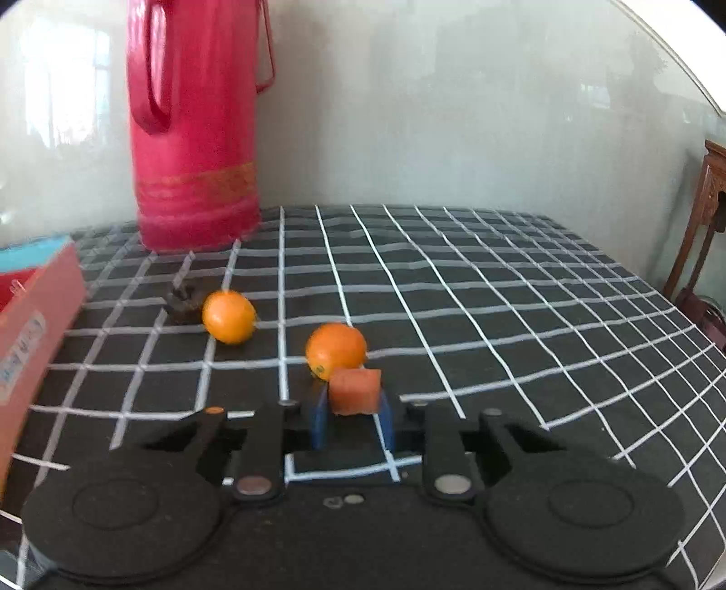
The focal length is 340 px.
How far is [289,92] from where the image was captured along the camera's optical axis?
1.187 feet

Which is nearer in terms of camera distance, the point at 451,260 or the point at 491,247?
the point at 451,260

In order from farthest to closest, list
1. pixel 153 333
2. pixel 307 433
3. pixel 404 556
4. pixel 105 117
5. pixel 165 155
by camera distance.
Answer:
pixel 105 117, pixel 165 155, pixel 153 333, pixel 307 433, pixel 404 556

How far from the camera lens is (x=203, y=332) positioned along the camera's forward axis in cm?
20.5

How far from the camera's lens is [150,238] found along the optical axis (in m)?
0.30

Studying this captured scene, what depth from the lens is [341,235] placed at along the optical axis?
350mm

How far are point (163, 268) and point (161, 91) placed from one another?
162 millimetres

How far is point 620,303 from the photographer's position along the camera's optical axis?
27.9cm

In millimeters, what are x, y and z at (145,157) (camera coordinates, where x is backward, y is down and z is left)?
(-253, -144, 200)

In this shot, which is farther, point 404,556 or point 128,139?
point 128,139

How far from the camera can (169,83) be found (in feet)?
0.69

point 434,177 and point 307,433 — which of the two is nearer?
point 307,433

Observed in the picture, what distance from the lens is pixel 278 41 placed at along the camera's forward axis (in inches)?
12.61

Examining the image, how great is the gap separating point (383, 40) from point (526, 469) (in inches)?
18.93

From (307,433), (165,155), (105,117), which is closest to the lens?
(307,433)

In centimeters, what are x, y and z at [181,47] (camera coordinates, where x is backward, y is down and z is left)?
(-19.5, -22.3, 14.9)

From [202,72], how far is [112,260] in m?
0.21

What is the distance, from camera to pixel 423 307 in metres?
0.25

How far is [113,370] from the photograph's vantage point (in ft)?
0.54

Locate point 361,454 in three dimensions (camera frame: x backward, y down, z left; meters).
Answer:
(-0.141, 0.066, -0.003)

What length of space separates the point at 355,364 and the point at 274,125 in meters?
0.36

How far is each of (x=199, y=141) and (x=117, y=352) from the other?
19.8 centimetres

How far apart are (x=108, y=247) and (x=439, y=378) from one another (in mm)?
373
